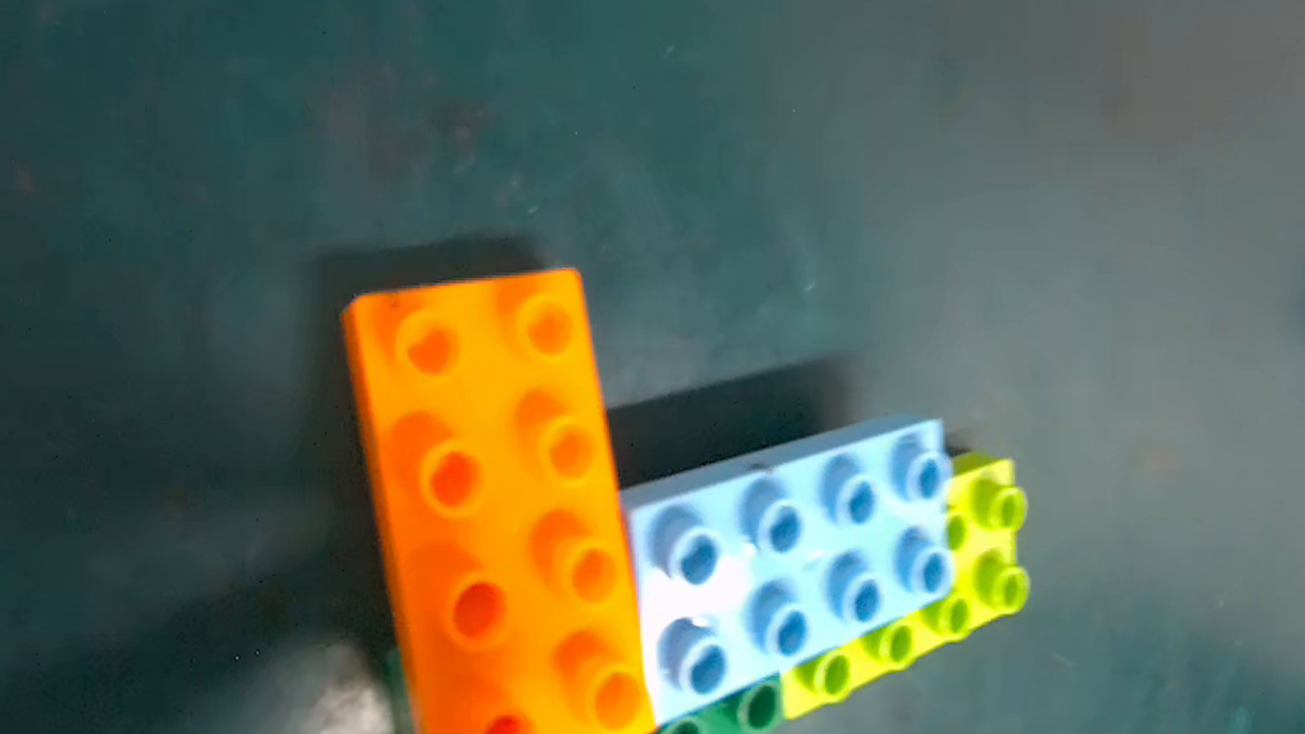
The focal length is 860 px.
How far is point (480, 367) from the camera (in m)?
0.105
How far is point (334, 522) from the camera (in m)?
0.117
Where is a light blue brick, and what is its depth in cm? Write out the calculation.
Pixel: (790, 544)
Endpoints: (763, 451), (820, 652)
Size in the image = √((820 − 763)² + (652 − 451)²) = 209 px
Physical size ≈ 3.1 cm
Depth = focal length × physical size / size in the image = 860 × 3.1 / 209 = 12.8 cm
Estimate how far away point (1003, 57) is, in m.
0.182
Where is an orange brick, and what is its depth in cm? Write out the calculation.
Pixel: (472, 361)
Endpoints: (386, 562), (621, 521)
Size in the image = √((621 − 386)² + (562 − 521)²) = 239 px
Physical size ≈ 2.9 cm
Depth = focal length × physical size / size in the image = 860 × 2.9 / 239 = 10.4 cm
